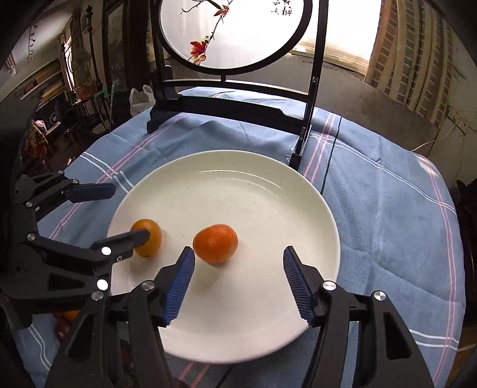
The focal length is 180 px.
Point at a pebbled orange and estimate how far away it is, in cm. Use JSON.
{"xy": [214, 244], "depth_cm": 15.9}
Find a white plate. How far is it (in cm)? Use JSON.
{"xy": [239, 313], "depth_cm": 14.9}
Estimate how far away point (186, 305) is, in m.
0.152
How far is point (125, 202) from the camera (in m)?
0.199
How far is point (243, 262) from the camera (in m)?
0.184
